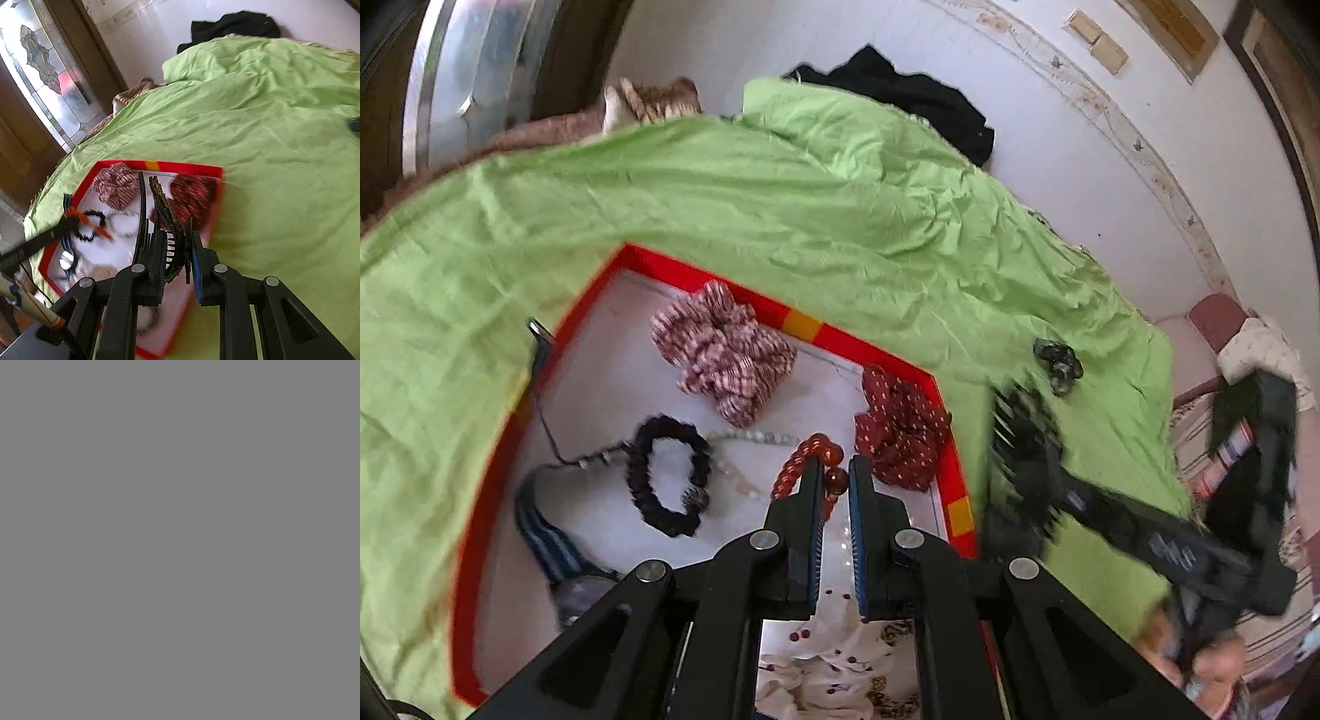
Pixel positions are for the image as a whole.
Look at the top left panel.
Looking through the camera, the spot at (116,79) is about 937 mm away.
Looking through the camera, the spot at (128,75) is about 999 mm away.
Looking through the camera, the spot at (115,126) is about 510 mm away.
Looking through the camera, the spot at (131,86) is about 1039 mm away.
